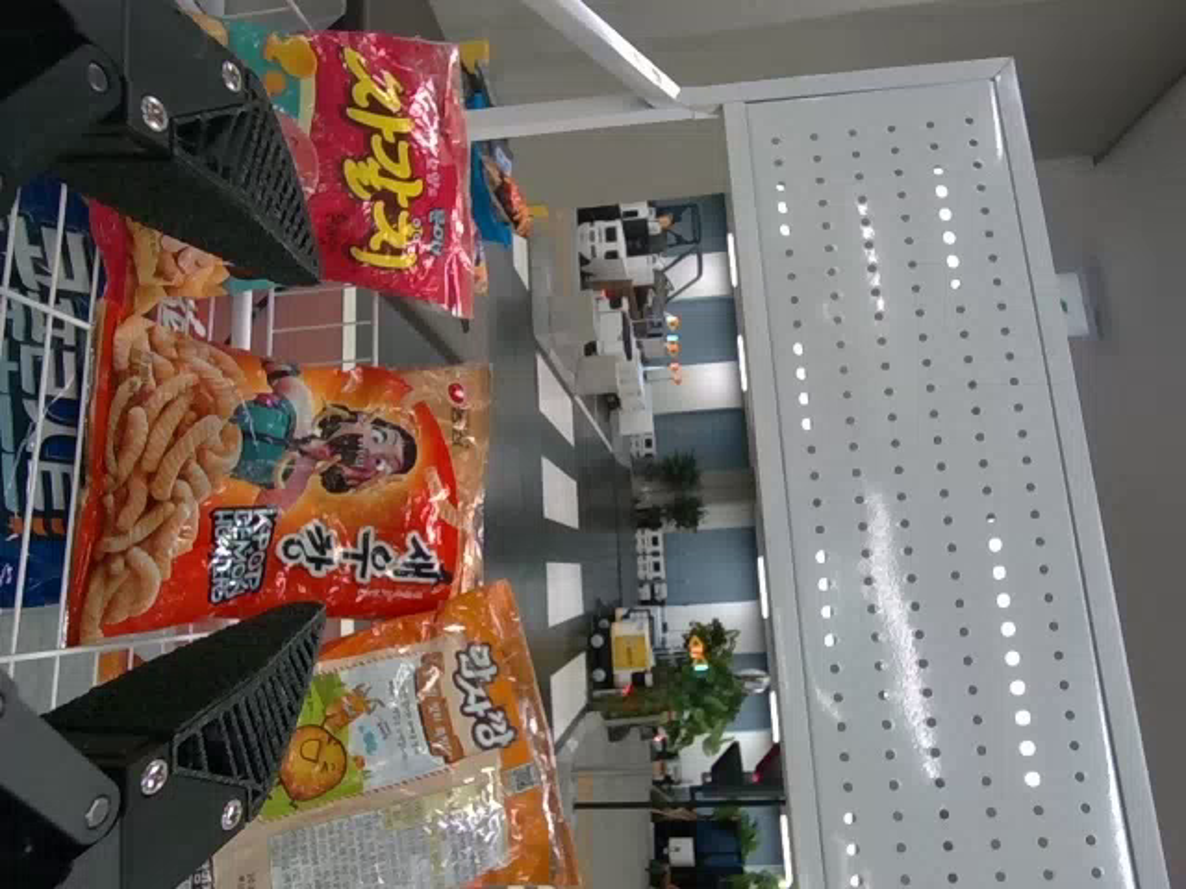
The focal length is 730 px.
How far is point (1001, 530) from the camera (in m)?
0.420
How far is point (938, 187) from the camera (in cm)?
46.0
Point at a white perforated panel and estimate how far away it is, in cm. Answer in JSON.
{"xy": [892, 558], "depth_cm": 42.4}
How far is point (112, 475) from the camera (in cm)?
36.2
